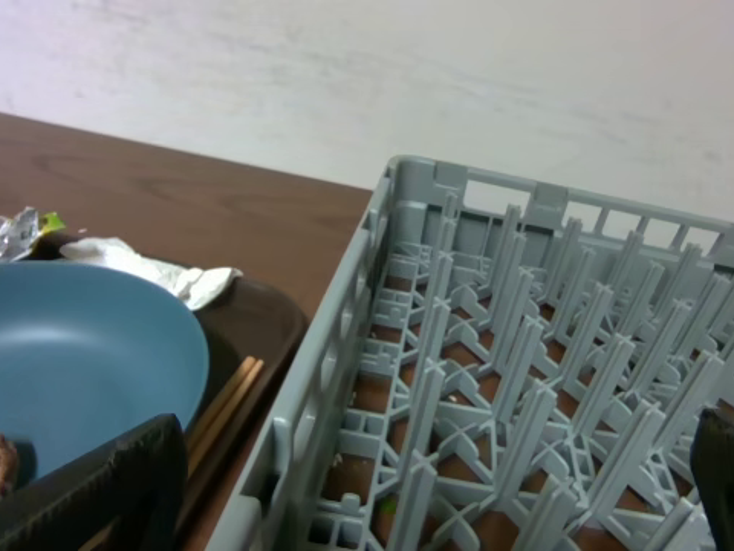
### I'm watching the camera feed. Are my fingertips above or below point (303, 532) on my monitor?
above

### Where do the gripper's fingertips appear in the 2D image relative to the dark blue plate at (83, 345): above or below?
below

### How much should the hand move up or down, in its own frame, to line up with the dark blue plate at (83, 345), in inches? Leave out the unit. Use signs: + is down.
3.7

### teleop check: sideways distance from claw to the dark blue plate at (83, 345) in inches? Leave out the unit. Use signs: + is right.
-8.6

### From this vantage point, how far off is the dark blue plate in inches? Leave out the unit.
11.8

